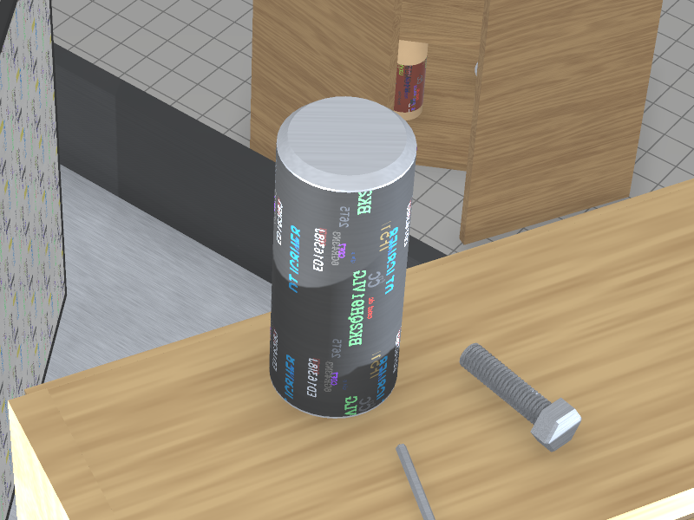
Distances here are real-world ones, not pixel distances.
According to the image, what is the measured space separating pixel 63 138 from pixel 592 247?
1.07 meters

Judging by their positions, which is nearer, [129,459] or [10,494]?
[129,459]

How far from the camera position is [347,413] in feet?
3.19

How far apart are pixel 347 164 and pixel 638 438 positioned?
0.602 ft

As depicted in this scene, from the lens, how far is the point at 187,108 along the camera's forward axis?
3394mm

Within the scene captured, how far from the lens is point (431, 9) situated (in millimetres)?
3208

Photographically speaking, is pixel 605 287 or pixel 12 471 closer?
pixel 605 287

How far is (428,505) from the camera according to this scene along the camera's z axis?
3.095ft

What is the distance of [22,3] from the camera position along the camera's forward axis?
150.4 cm

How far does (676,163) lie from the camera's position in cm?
335.7

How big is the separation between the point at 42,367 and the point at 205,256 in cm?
31.9

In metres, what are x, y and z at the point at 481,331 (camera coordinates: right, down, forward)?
(0.057, 0.030, 1.019)

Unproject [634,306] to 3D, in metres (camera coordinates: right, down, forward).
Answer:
(0.124, 0.020, 1.034)

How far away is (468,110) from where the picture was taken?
3398 millimetres

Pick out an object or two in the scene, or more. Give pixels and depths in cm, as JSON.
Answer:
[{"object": "can", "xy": [340, 255], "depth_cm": 90.9}]

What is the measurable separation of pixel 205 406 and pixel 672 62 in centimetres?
261.4

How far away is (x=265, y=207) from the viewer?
1944 millimetres
